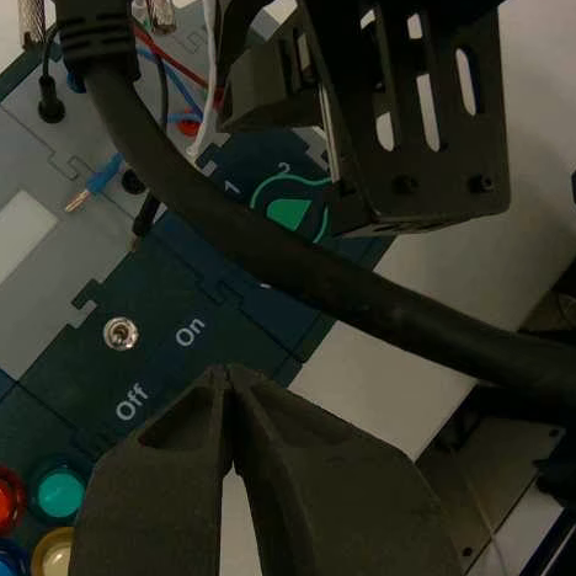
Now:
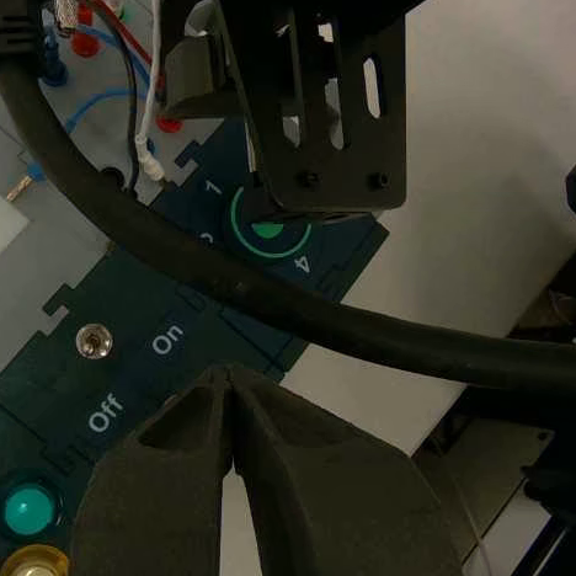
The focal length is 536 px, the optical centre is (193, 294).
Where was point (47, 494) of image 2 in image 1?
[78, 478]
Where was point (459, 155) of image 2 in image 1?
hidden
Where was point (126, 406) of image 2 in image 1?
[151, 396]
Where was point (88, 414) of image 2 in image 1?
[115, 403]
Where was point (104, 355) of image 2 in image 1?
[129, 346]
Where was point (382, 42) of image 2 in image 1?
moved
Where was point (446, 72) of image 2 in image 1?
hidden
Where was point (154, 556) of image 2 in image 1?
on the gripper
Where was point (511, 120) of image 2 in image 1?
[516, 122]
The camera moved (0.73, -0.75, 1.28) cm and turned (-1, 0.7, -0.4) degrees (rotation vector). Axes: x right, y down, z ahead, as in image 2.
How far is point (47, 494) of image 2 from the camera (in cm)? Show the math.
Match in image 1: (78, 478)
Lens distortion: small
Corrected for the turn = (78, 478) rotated by (1, -0.7, 0.4) degrees = (71, 467)
Shift in y = 467 - 494 = -27 px
Pixels from centre = 467 - 294 = 173 px
Depth = (focal length · move down - pixels from centre · move ahead) / shift = (536 · (-0.75) - 173 · 1.28) / (-27) = (-402 - 221.44) / (-27) = -623.44 / (-27) = 23.1 cm
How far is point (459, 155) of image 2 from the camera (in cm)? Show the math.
Match in image 1: hidden, so can't triangulate
Depth ≈ 41.2 cm
